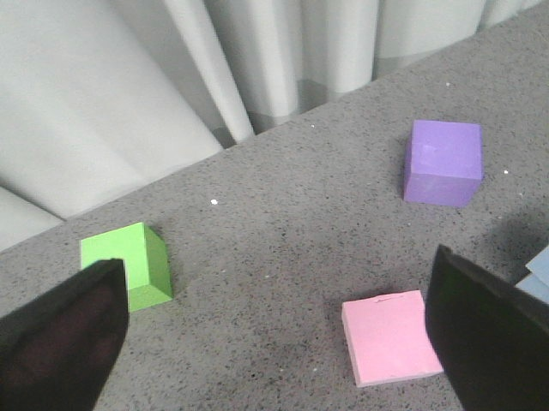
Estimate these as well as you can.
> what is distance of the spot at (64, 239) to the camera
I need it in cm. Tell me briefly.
From the lens, the spot at (64, 239) is about 45.6 cm away.
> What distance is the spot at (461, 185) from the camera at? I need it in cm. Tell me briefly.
Relative to the camera, the spot at (461, 185) sits at a depth of 38.0 cm.
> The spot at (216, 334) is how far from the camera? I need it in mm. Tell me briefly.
The range from the camera to the spot at (216, 334) is 390 mm.
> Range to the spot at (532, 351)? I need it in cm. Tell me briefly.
From where the picture was taken, the spot at (532, 351) is about 6.7 cm away.
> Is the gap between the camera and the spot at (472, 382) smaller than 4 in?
yep
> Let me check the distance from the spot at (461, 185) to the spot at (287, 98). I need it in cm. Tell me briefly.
Measured in 3D, the distance from the spot at (461, 185) to the spot at (287, 98) is 21.1 cm.
